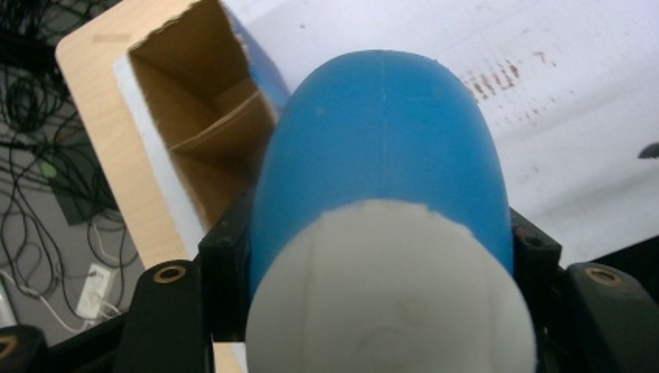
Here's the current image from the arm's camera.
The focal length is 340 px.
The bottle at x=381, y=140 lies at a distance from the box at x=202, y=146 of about 0.282m.
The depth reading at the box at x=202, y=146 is 0.319m.
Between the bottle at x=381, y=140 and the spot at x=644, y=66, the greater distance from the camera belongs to the spot at x=644, y=66.
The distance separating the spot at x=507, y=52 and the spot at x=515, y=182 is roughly 0.154m.
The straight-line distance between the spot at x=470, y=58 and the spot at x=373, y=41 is 0.117m.
